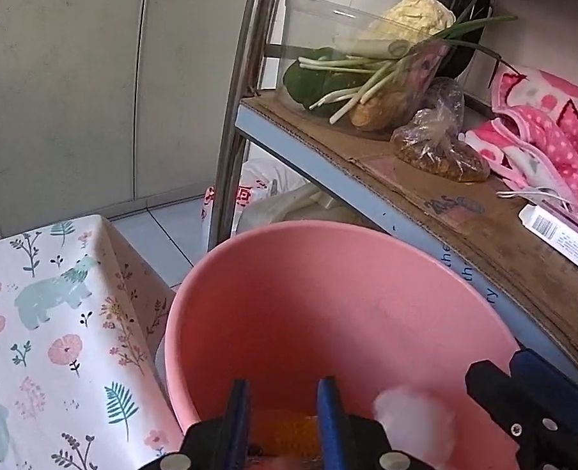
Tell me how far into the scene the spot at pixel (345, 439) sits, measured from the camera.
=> About 8 centimetres from the camera.
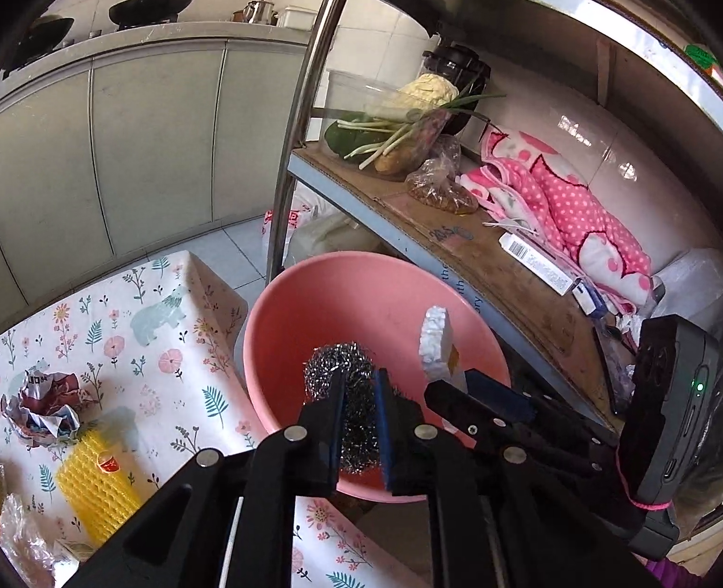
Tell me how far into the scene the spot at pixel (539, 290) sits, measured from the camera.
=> About 35 centimetres from the camera.
